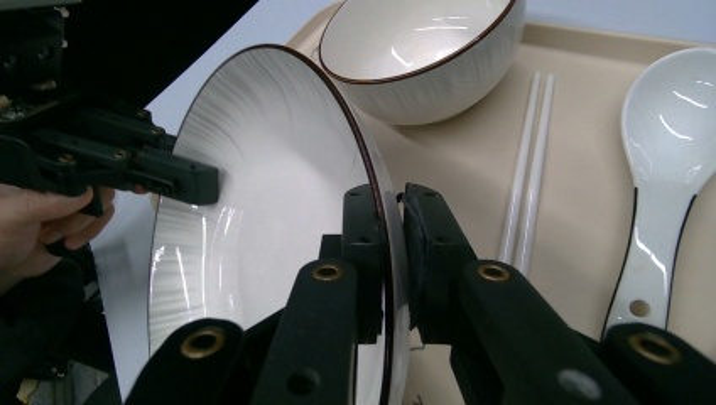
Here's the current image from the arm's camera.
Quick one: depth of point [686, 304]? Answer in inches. Close to 5.3in.
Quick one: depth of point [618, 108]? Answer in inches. Close to 7.3in.
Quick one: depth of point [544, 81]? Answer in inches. Close to 8.4in.
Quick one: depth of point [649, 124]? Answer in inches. Close to 6.3in.
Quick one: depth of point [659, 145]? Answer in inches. Close to 6.1in.
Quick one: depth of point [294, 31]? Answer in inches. Close to 15.8in.
